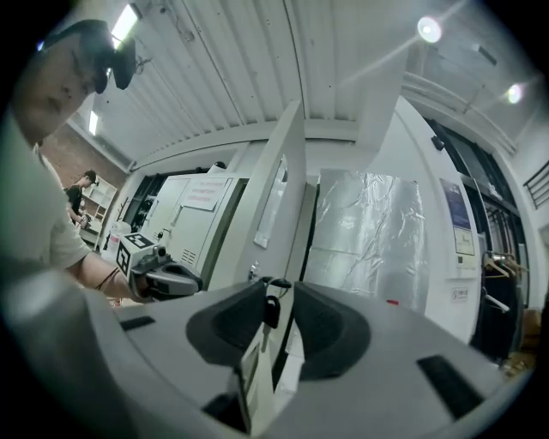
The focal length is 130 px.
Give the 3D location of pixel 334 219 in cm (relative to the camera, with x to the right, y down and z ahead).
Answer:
(18.4, 0.6, 40.4)

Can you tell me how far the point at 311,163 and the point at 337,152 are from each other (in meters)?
0.267

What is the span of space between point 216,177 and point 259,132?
3.418 feet

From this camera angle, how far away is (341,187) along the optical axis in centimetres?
44.3

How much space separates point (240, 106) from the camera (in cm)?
110.6

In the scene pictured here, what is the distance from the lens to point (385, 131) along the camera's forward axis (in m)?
0.723

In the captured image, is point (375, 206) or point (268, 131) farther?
point (268, 131)

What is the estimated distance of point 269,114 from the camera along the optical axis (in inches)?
45.52

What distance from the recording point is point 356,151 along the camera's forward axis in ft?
3.161

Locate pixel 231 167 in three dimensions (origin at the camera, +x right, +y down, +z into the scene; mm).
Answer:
(-464, -503, 1198)

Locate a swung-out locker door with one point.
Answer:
(287, 189)

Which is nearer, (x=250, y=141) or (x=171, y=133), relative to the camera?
(x=250, y=141)

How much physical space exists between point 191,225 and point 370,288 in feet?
2.067

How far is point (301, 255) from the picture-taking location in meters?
0.315

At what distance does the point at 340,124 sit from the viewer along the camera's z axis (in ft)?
3.198

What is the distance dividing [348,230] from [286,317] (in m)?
0.307

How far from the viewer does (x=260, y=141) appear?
130.2 cm

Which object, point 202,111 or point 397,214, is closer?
point 397,214
